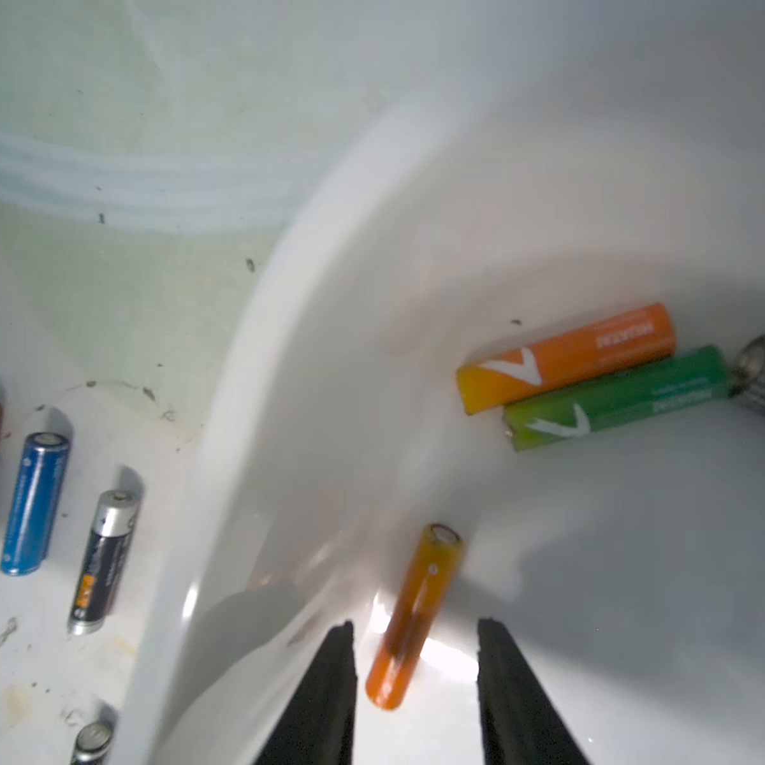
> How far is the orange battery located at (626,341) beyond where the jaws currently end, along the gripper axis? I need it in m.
Approximately 0.022 meters.
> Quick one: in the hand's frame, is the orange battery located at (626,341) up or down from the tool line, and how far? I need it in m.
Up 0.057 meters.
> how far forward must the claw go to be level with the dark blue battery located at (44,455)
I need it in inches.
Approximately 1.8 inches.
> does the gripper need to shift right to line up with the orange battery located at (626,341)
Yep.
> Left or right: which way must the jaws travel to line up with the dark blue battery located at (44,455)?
Left.
